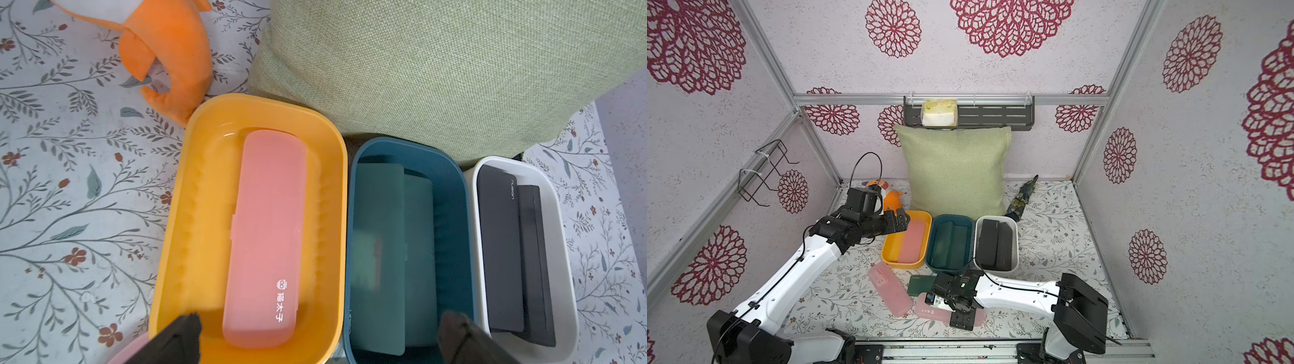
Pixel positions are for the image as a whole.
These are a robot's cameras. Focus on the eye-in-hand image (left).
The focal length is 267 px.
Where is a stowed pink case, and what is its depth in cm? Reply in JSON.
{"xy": [267, 239], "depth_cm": 28.6}
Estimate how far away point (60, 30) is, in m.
0.29
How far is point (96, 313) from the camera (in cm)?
24.5
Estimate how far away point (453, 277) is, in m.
0.33
